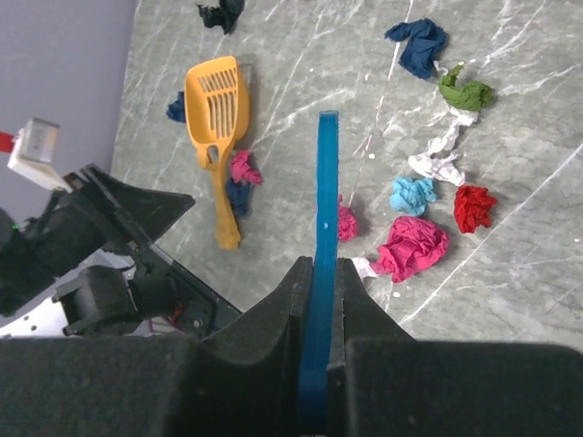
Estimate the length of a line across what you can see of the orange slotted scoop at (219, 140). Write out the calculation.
Real size ≈ 24.1 cm
Edges: (213, 60), (229, 247)
Apparent size = √((229 − 213)² + (247 − 60)²) = 188 px
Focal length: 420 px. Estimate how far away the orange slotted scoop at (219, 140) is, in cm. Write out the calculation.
Distance from the camera = focal length × real size / apparent size = 420 × 24.1 / 188 = 53.8 cm
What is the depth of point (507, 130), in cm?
35.4
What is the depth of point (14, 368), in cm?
3.3
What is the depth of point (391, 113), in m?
0.416
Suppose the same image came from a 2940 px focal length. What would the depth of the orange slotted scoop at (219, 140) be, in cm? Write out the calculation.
Distance from the camera = focal length × real size / apparent size = 2940 × 24.1 / 188 = 376.9 cm
